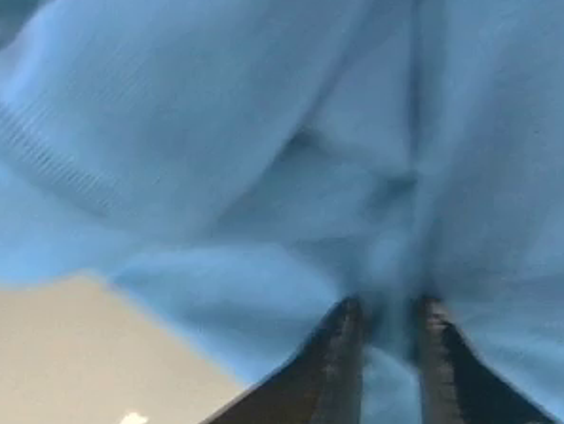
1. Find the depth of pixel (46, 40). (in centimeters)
Maybe 9.8 centimeters.
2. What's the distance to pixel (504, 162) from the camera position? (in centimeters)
Somewhere near 12.4 centimeters.
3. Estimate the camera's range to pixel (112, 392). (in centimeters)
I'd estimate 16.2 centimeters.
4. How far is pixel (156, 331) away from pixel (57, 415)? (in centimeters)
Around 3.2 centimeters.
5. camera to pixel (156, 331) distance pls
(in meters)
Roughly 0.156 meters from the viewpoint.
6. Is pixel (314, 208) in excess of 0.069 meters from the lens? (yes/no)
yes
